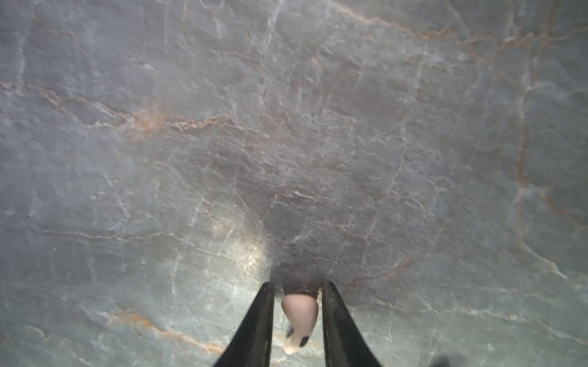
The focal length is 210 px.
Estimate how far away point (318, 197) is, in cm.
8.8
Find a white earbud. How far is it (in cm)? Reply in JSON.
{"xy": [299, 305], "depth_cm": 9.1}
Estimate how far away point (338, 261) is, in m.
0.092
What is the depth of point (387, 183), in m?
0.084
